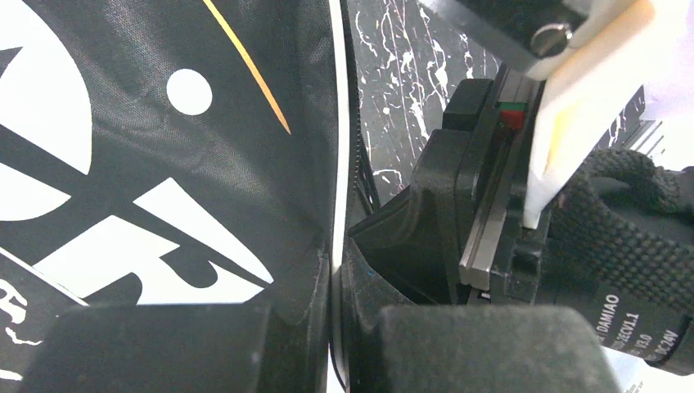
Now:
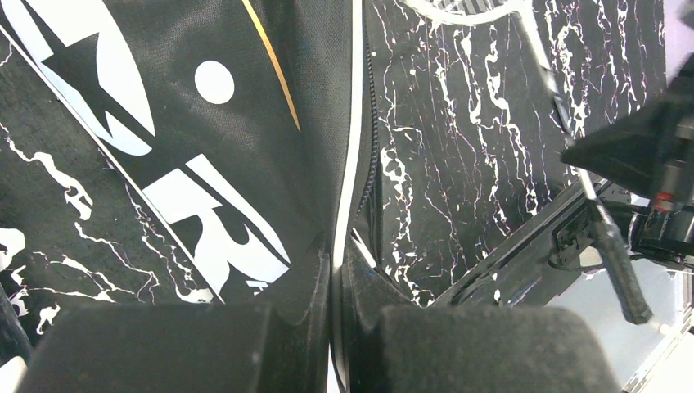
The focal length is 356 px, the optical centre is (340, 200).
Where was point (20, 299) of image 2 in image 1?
out of view
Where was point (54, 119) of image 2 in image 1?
out of view
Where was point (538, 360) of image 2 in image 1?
on the gripper
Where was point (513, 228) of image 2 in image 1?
hidden
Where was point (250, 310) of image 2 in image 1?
on the gripper
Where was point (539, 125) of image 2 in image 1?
hidden
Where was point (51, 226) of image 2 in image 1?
out of view
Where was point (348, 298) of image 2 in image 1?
on the gripper
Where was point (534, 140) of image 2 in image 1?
hidden
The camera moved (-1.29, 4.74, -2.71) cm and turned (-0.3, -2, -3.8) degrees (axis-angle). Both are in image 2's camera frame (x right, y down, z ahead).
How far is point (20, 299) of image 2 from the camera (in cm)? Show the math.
Match in image 1: out of view, so can't triangulate
Depth by eye ≈ 24.1 cm
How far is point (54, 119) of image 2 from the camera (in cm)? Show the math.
Match in image 1: out of view, so can't triangulate
Depth by eye ≈ 23.3 cm
